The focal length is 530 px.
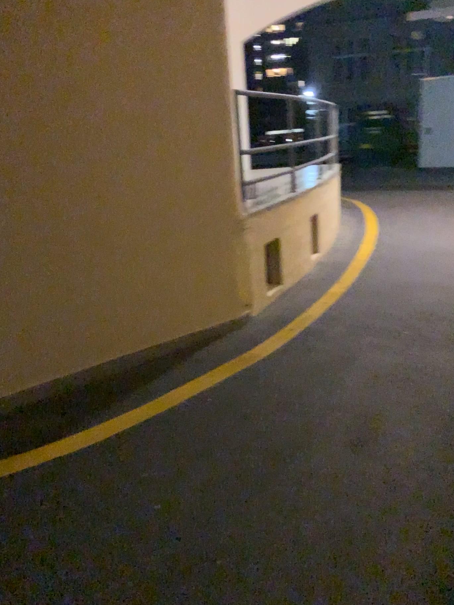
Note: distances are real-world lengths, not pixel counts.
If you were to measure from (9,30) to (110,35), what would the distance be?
0.63 meters

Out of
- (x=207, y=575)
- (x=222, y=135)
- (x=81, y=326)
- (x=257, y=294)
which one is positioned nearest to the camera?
(x=207, y=575)

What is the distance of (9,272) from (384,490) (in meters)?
2.30

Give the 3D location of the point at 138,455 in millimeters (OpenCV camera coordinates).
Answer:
(-431, 745, 2575)

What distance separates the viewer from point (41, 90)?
9.75ft

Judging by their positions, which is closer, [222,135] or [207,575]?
[207,575]

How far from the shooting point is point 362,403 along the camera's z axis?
288cm

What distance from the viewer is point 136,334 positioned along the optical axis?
375cm

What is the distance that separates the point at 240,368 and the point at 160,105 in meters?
1.85

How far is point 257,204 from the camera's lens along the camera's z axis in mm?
4935

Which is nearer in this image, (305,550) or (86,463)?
(305,550)

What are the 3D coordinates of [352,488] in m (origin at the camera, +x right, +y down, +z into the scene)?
(0.52, 0.78, 2.23)

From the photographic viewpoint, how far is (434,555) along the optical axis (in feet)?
6.13

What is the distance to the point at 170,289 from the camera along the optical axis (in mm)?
3899

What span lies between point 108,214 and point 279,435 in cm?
179

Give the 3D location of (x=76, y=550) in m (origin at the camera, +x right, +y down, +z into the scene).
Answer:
(-0.57, 0.94, 2.02)

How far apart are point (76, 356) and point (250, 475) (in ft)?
5.27

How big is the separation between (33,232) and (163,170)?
3.37 ft

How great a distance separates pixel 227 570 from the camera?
74.1 inches

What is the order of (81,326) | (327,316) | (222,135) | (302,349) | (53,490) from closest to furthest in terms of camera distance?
(53,490), (81,326), (302,349), (222,135), (327,316)

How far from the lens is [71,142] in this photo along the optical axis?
3.15m

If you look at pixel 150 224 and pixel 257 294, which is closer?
pixel 150 224

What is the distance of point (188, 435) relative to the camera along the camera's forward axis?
272 cm
